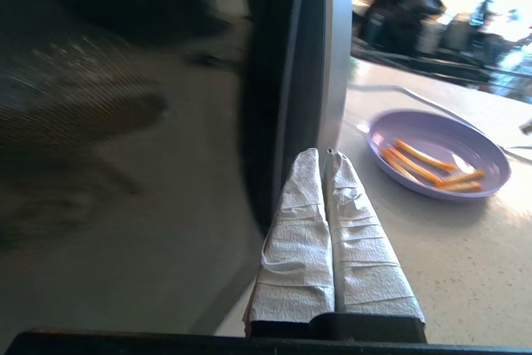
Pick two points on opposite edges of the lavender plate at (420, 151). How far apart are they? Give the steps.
True size ≈ 18.8 cm
Opposite edges: (368, 136), (508, 177)
Size in the image = √((508 - 368)² + (177 - 136)²) = 146 px
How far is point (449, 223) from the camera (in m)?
0.390
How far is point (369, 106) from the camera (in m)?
0.579
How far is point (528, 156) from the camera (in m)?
0.504
